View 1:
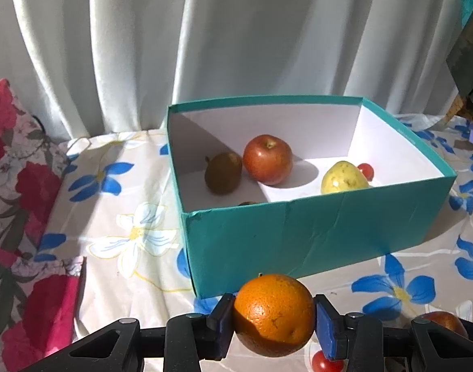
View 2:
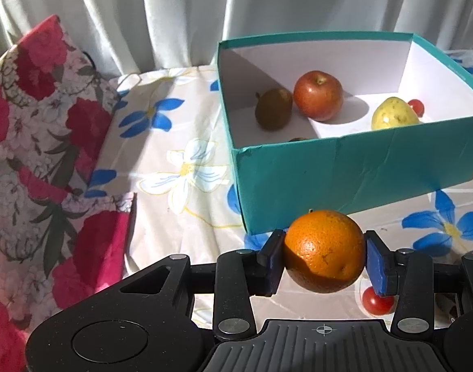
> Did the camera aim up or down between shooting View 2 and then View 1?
Up.
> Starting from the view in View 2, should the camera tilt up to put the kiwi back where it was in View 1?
Yes.
